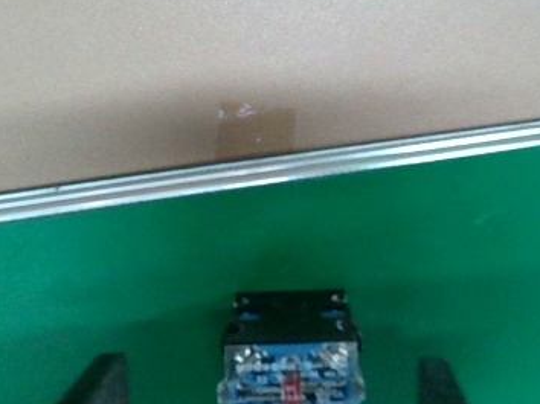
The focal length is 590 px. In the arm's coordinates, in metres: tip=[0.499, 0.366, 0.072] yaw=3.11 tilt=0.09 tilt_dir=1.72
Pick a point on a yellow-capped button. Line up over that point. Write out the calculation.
Yellow-capped button: pixel (287, 384)
Going straight down, the gripper lands at: (277, 380)
Gap right in the picture ≈ 0.004 m
Gap up in the picture ≈ 0.013 m
Picture right, in the arm's axes = (cos(yaw), sin(yaw)) = (cos(3.11), sin(3.11)) = (-1.000, 0.032)
Picture up, in the arm's axes = (-sin(yaw), cos(yaw)) = (-0.032, -1.000)
Move = gap right × picture right + gap up × picture up = 0.004 × (-1.000, 0.032) + 0.013 × (-0.032, -1.000) = (-0.004, -0.013) m
Target = tip + move = (0.499, 0.366) + (-0.004, -0.013) = (0.495, 0.353) m
Length of the move = √((-0.004)² + (-0.013)²) = 0.014 m
Lined up before the move (within 0.02 m)? 0.014 < 0.02, so yes
